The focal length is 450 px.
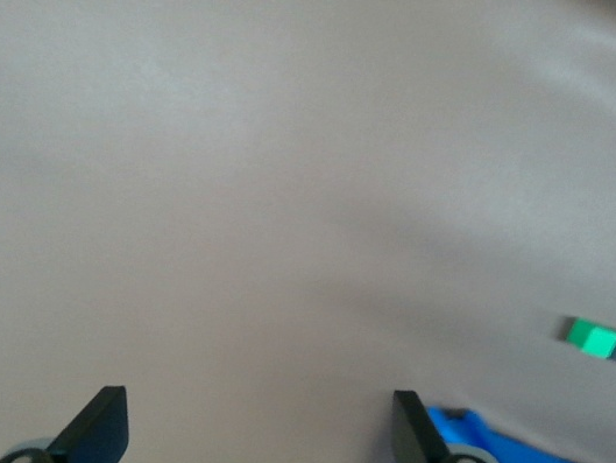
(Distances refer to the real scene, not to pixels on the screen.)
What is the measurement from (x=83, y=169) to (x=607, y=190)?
65.7 cm

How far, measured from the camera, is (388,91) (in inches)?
21.68

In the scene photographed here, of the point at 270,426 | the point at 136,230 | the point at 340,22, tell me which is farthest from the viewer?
the point at 270,426

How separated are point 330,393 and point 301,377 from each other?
1.84 inches

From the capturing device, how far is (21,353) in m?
0.60

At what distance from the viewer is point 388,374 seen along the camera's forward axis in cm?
61.1

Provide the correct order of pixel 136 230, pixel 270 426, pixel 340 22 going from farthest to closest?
1. pixel 270 426
2. pixel 136 230
3. pixel 340 22

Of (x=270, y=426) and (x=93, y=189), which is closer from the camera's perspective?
(x=93, y=189)

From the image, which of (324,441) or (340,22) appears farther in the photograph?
(324,441)

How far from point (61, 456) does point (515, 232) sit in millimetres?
577

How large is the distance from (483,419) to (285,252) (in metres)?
0.36

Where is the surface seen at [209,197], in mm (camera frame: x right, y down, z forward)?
(-125, -42, 568)

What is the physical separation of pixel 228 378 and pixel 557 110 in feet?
1.76

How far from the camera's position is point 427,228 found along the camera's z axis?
0.58 m

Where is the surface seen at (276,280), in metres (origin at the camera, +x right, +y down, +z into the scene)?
(-0.041, 0.064, 0.587)

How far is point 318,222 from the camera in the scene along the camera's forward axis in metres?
0.58

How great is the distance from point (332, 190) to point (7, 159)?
0.41 metres

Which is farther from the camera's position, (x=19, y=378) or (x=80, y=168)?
(x=19, y=378)

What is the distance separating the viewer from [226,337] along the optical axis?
0.60 metres

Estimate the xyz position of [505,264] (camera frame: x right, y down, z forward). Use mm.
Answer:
(255, 42, 590)

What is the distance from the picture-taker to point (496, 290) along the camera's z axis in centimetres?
59.5

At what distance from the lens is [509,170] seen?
0.57 meters

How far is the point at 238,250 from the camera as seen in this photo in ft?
1.90
